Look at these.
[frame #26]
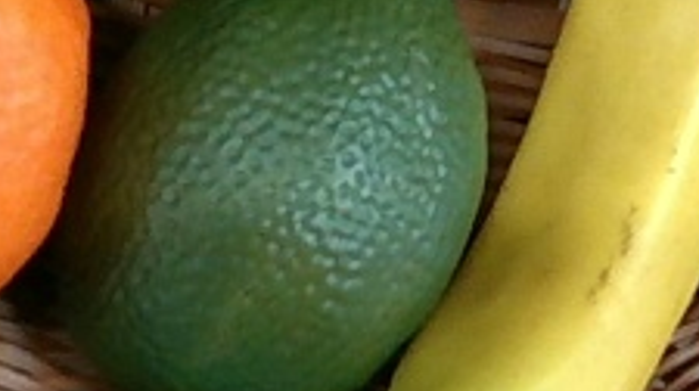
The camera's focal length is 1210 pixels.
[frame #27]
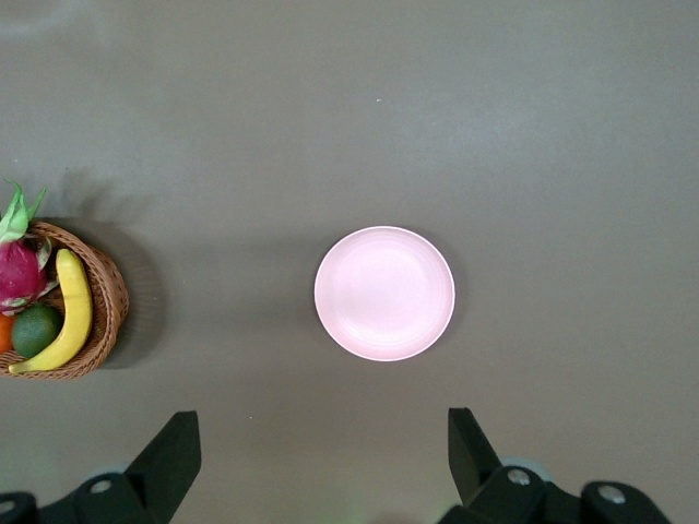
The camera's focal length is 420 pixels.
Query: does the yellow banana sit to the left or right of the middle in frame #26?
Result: right
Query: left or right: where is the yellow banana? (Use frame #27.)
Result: left
